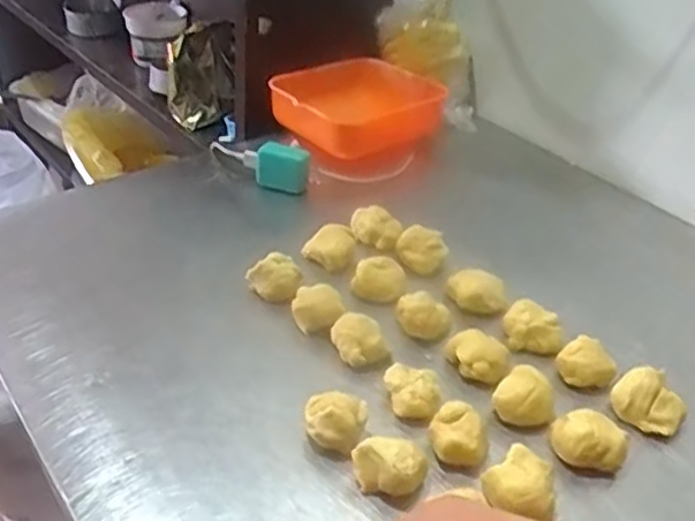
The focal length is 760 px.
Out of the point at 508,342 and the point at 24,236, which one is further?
the point at 24,236

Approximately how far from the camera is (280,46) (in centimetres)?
81.3

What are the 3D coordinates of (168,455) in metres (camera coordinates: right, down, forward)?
(-0.109, 0.119, 0.455)

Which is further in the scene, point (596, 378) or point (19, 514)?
point (19, 514)

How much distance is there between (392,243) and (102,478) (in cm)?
31.7

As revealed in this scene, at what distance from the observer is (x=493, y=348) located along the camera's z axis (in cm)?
53.3

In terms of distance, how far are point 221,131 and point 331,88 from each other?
17.2cm

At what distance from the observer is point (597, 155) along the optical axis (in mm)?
773

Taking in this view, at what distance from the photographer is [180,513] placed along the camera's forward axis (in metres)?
0.42

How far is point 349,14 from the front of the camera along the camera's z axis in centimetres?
83.4

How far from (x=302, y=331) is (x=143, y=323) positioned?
11.9 centimetres

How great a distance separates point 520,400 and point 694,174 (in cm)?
34.5

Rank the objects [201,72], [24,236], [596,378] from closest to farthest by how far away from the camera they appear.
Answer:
[596,378] → [24,236] → [201,72]

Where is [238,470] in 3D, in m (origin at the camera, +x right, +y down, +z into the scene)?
(-0.066, 0.126, 0.452)

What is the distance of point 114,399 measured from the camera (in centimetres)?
48.9

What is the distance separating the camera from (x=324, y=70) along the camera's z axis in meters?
0.86

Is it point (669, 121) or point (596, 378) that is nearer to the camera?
point (596, 378)

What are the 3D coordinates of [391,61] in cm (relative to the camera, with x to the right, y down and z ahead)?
(5.0, -22.8, 87.5)

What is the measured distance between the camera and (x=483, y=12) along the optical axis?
2.791ft

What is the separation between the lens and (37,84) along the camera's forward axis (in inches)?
55.39

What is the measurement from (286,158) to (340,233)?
0.12 m

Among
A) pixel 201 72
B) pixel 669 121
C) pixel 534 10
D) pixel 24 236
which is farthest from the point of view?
pixel 201 72

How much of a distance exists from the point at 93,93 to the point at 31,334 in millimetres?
1002
